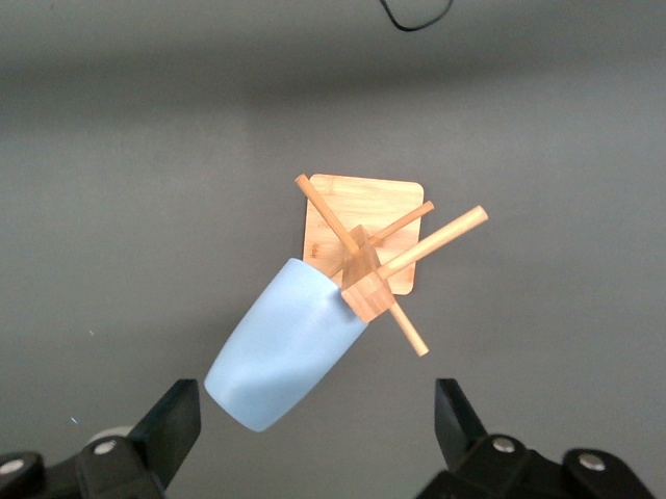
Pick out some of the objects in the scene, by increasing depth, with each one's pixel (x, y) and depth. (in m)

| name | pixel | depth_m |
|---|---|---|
| wooden mug rack | [365, 287] | 0.240 |
| light blue cup | [301, 325] | 0.264 |

